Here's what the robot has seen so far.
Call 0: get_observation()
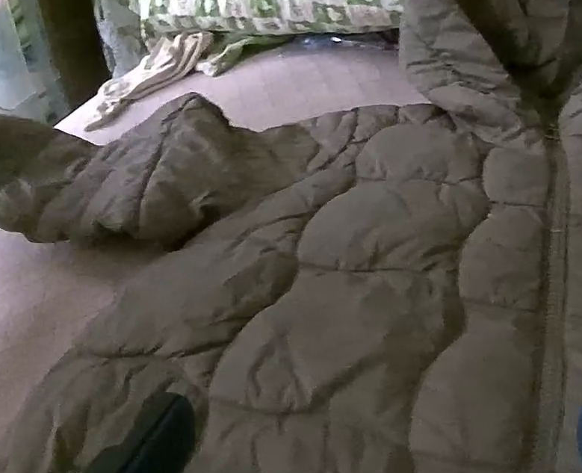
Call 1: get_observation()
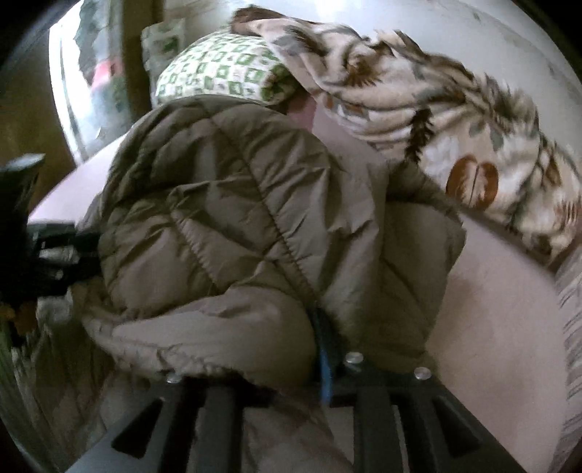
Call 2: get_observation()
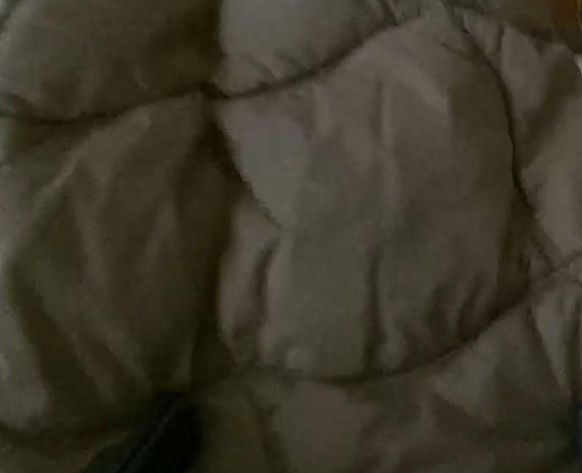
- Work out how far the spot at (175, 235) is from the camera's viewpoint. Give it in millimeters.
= 125
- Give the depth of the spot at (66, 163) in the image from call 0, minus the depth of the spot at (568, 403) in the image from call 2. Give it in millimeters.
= 261
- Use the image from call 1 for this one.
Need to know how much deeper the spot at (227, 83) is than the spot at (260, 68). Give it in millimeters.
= 57
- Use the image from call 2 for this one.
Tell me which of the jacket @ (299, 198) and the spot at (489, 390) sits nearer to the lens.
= spot at (489, 390)
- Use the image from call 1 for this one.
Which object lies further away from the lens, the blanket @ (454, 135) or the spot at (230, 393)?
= blanket @ (454, 135)
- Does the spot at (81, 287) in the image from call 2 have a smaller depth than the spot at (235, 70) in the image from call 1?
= Yes
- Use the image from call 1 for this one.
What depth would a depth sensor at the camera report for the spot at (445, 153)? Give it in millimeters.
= 329
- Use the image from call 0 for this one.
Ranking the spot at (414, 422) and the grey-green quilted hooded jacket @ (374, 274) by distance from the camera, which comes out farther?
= grey-green quilted hooded jacket @ (374, 274)
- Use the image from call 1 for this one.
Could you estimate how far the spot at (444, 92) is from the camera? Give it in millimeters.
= 274
